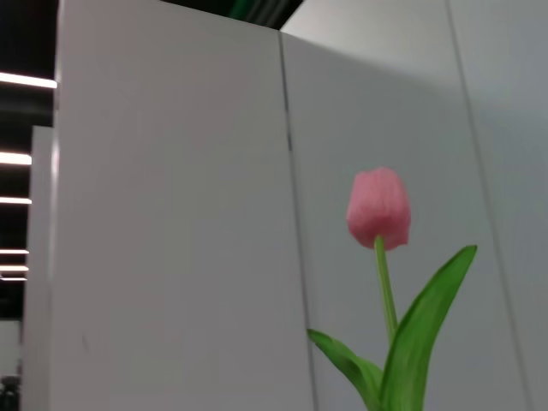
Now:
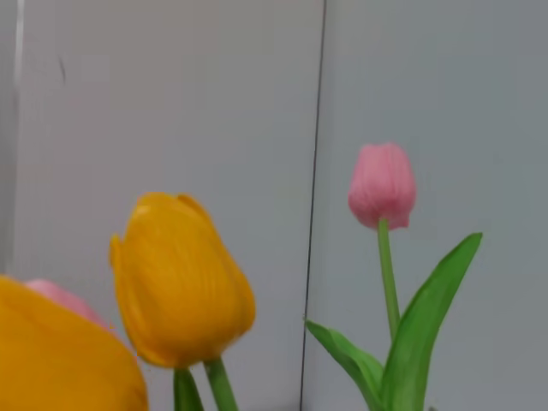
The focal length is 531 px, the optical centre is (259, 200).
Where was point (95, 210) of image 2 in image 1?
out of view
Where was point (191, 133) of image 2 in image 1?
[191, 376]
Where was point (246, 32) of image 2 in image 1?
[230, 278]
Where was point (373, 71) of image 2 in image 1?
[344, 291]
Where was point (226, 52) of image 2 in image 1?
[215, 299]
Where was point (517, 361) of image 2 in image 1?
out of view
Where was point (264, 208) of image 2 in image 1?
out of view
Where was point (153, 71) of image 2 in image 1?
[154, 328]
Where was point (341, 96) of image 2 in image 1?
[321, 316]
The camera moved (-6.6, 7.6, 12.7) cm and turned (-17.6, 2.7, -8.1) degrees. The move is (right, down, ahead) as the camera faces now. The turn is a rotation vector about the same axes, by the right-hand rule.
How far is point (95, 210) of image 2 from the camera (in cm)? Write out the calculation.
Same point in image 1: out of view, so can't triangulate
Depth by eye: about 61.4 cm
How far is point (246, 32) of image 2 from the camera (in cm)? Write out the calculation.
Same point in image 1: (230, 278)
Lens distortion: small
With the camera's turn undone = (230, 278) rotated by (17.6, -2.7, 8.1) degrees = (205, 107)
Parallax in y = 107 - 32 = 75 px
Pixels from centre = 107 - 200 = -93 px
Depth = (focal length * move down - pixels from centre * move ahead) / parallax = (531 * 7.6 - (-93) * 12.7) / 75 = (4035.6 - (-1181.1)) / 75 = 5216.7 / 75 = 69.6 cm
